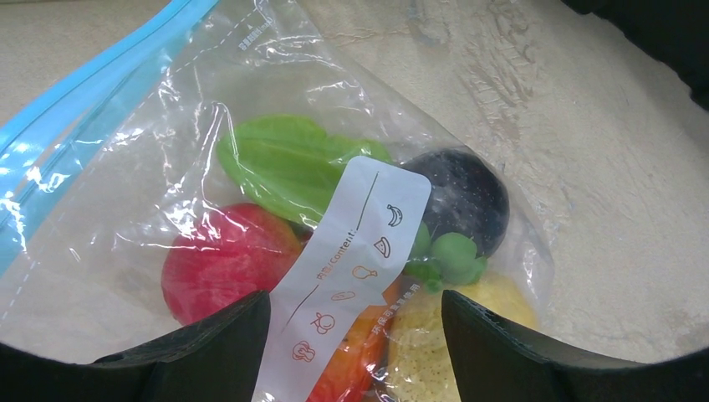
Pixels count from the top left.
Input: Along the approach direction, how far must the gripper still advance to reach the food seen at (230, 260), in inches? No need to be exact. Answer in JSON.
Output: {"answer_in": 1}
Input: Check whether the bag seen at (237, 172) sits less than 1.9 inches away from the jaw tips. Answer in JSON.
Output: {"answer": false}
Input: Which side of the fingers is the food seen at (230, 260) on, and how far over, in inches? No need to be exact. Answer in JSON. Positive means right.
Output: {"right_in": -2}
